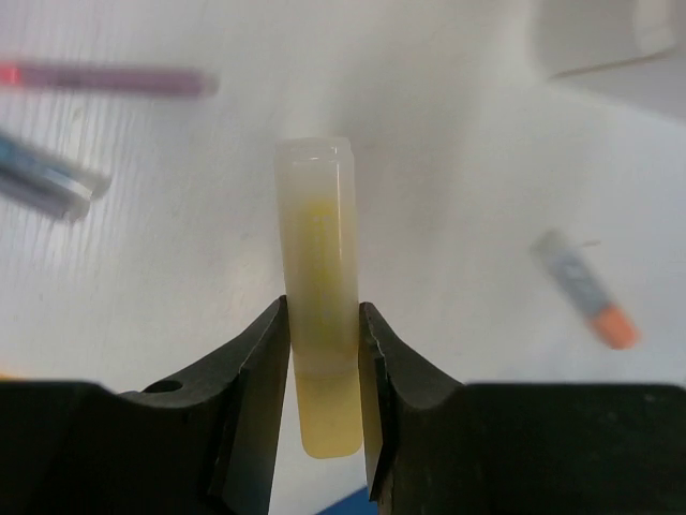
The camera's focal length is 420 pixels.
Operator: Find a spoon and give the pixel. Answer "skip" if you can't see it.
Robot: skip
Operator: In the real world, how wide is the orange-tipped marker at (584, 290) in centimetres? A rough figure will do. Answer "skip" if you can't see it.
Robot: 3 cm.
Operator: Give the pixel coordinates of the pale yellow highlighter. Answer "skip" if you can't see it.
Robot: (317, 279)
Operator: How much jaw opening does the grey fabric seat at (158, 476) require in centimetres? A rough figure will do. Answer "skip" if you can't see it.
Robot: skip
